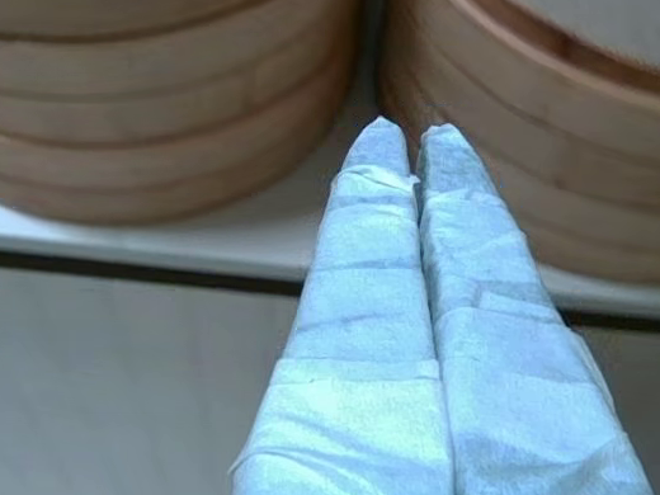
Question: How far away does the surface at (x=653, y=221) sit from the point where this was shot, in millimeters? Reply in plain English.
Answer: The surface at (x=653, y=221) sits 392 millimeters from the camera.

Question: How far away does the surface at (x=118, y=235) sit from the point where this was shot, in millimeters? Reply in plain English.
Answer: The surface at (x=118, y=235) sits 441 millimeters from the camera.

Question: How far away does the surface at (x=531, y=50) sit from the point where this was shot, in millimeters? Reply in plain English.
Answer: The surface at (x=531, y=50) sits 341 millimeters from the camera.

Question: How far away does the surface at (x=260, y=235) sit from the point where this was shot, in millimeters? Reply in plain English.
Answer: The surface at (x=260, y=235) sits 439 millimeters from the camera.

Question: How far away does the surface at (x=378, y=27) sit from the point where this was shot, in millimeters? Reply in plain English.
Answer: The surface at (x=378, y=27) sits 496 millimeters from the camera.

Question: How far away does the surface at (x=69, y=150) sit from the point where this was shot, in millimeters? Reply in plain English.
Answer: The surface at (x=69, y=150) sits 382 millimeters from the camera.

